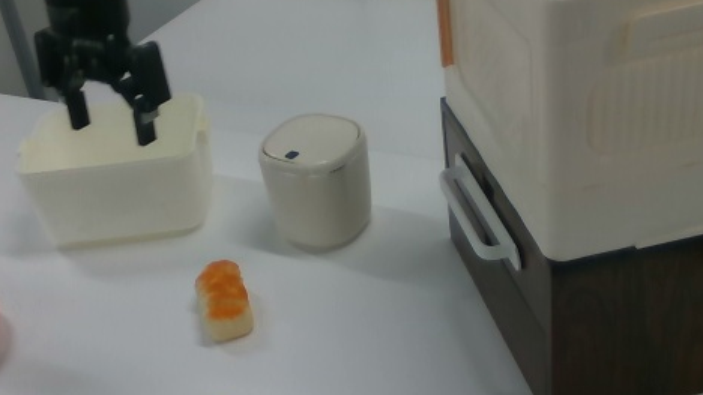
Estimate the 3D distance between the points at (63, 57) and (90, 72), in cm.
6.1
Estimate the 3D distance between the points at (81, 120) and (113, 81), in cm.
10.0
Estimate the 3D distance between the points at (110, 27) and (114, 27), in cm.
0.5
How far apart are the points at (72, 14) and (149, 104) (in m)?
0.106
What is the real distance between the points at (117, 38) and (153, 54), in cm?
3.7
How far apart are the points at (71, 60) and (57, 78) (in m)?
0.056
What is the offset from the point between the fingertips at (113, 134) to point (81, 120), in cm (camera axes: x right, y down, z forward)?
-3.7, -1.5, 1.8
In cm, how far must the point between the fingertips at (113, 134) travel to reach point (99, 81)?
6.4
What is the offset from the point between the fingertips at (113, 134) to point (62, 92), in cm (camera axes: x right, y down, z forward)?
-5.0, -4.2, -0.6
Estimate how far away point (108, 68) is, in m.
0.869
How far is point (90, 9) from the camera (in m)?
0.832
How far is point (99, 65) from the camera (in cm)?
86.5
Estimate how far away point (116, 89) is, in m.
0.871
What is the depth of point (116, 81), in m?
0.867
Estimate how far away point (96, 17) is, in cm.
83.7
